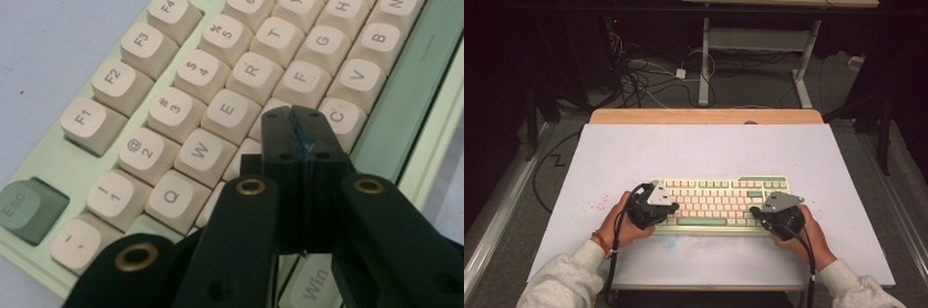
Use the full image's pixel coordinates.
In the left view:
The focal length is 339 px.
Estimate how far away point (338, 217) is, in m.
0.082
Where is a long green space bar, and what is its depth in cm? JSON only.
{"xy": [417, 64], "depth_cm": 12.5}
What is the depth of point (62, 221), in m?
0.121
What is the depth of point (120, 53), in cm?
14.5
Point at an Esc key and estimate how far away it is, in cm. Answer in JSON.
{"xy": [24, 207], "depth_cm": 11.6}
